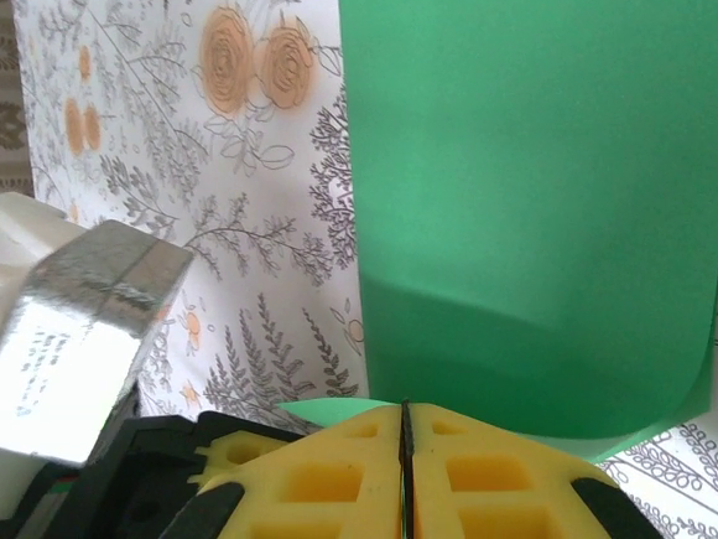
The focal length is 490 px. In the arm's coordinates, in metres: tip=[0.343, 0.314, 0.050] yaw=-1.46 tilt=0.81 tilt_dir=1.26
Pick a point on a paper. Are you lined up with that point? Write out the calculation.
Paper: at (540, 89)
Where the gripper would land if it went straight down: (502, 370)
Offset right in the image: about 0.009 m
Offset up in the image: about 0.065 m
Image right, in the arm's axes = (cos(yaw), sin(yaw)) = (cos(-1.46), sin(-1.46)) = (0.111, -0.994)
Image up, in the arm's axes = (-sin(yaw), cos(yaw)) = (0.994, 0.111)
Move = offset right * image right + offset up * image up = 0.009 * (0.111, -0.994) + 0.065 * (0.994, 0.111) = (0.066, -0.002) m
Goal = tip + move = (0.343, 0.314) + (0.066, -0.002) = (0.409, 0.312) m
Distance to move = sqrt(0.066^2 + (-0.002)^2) = 0.066 m
Lined up (within 0.02 m)? 0.066 >= 0.02, so no
